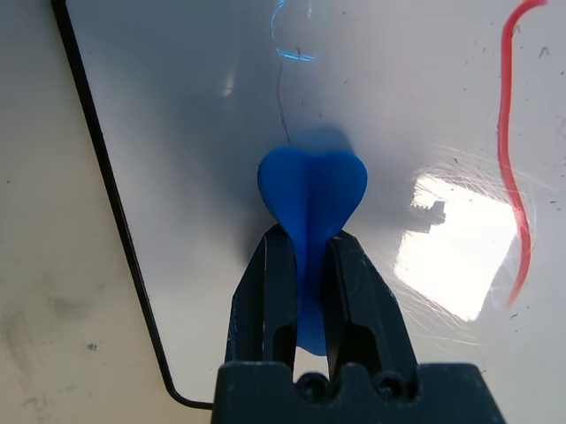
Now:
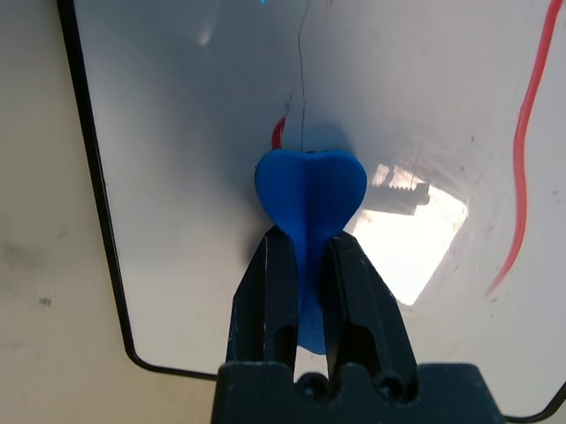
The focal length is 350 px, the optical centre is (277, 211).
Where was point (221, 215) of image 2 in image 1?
[234, 256]
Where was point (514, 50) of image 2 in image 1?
[478, 77]
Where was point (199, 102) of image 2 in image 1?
[201, 160]
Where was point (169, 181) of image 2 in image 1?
[184, 230]
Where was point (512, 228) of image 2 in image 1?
[516, 240]
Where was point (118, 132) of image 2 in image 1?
[137, 193]
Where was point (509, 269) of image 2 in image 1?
[524, 282]
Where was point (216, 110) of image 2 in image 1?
[216, 165]
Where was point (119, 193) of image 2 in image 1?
[144, 245]
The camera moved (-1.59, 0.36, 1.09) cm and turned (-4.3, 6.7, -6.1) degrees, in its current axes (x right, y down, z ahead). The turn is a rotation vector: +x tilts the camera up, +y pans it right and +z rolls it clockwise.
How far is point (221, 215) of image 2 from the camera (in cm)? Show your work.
In image 1: (234, 256)
Lens distortion: small
With the camera's turn undone = (234, 256) rotated by (4.3, -6.7, 6.1) degrees = (189, 223)
Disparity in x = 189 - 221 = -32 px
Pixels from centre = 189 - 277 = -88 px
Depth = (focal length × move right - pixels from centre × move ahead) / disparity = (350 × (-1.59) - (-88) × 1.09) / (-32) = (-556.5 - (-95.92)) / (-32) = -460.58 / (-32) = 14.4 cm
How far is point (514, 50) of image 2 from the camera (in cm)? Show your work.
In image 1: (478, 77)
Lens distortion: small
With the camera's turn undone = (478, 77) rotated by (4.3, -6.7, 6.1) degrees = (445, 75)
Disparity in x = 445 - 514 = -69 px
Pixels from centre = 445 - 277 = 168 px
Depth = (focal length × move right - pixels from centre × move ahead) / disparity = (350 × (-1.59) - 168 × 1.09) / (-69) = (-556.5 - 183.12) / (-69) = -739.62 / (-69) = 10.7 cm
